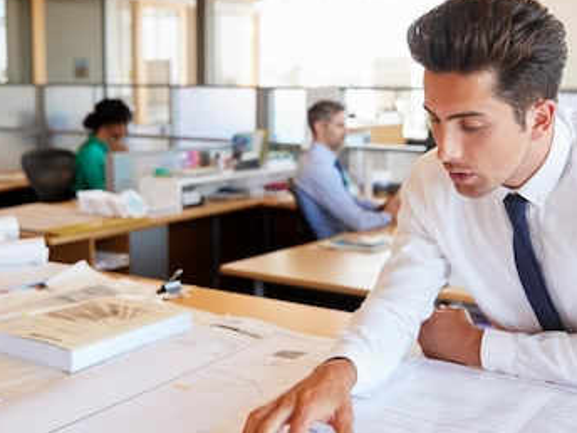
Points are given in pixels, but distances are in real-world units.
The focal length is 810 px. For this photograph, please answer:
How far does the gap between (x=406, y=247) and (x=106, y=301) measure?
23.7 inches

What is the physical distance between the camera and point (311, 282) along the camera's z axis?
2918mm

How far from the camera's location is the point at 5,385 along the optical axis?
1286 millimetres

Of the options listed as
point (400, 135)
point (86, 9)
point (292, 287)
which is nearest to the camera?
point (292, 287)

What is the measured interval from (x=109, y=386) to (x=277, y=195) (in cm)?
378

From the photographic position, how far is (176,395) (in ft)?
3.98

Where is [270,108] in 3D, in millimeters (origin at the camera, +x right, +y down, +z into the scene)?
(-117, -733, 5511)

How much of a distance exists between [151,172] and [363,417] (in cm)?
353

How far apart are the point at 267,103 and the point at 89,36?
4628 mm

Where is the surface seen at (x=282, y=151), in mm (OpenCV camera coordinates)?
(-37, -435, 5478)

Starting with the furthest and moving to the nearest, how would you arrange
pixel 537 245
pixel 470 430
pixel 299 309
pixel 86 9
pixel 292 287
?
pixel 86 9 > pixel 292 287 > pixel 299 309 > pixel 537 245 > pixel 470 430

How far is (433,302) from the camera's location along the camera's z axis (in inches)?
56.3

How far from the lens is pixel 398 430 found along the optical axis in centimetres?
107

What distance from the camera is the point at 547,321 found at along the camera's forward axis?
4.53 feet

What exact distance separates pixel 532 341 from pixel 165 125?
745 centimetres

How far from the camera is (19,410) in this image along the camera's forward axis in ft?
3.81

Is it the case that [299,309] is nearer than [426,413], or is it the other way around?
[426,413]

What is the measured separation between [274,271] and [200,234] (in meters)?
1.81

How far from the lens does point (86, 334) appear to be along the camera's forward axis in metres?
1.39

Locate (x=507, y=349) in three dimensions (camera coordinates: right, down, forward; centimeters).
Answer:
(34, 21, 126)

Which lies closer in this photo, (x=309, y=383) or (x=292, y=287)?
(x=309, y=383)

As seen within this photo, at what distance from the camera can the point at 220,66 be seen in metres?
9.76

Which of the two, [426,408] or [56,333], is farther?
[56,333]
